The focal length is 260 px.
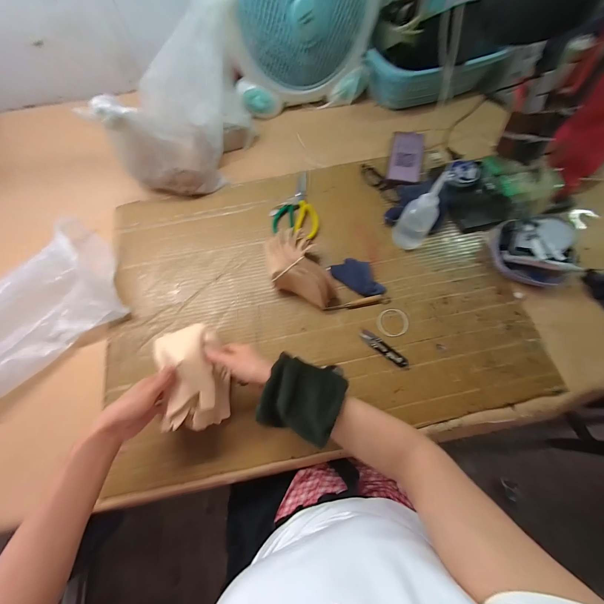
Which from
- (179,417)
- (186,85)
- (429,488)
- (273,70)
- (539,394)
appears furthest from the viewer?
(273,70)

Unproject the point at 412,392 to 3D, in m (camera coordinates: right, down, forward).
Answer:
(0.197, 0.161, 0.455)

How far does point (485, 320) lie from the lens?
0.504 metres

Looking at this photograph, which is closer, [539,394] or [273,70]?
[539,394]

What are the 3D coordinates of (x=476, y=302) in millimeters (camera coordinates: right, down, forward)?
(339, 2, 498)

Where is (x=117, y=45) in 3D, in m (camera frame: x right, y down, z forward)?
(-0.480, -0.667, 0.665)

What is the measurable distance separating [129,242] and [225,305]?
0.898 ft

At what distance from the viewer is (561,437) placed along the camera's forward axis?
3.468ft

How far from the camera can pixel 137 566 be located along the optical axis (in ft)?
3.336

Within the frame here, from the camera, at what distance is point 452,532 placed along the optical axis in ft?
0.695

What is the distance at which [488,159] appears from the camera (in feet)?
1.893

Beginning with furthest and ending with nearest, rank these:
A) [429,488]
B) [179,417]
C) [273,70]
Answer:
1. [273,70]
2. [179,417]
3. [429,488]

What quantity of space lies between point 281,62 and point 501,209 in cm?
61.2

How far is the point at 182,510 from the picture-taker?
1147 millimetres

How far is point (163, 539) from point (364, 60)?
1835mm

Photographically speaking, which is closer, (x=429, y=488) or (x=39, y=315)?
(x=429, y=488)

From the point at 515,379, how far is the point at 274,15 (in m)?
0.879

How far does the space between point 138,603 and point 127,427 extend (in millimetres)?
1219

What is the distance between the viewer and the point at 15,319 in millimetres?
485

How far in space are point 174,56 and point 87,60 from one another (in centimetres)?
32.2

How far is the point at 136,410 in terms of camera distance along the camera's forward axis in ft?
1.173

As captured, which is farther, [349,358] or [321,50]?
[321,50]

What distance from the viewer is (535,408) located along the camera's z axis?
441 mm
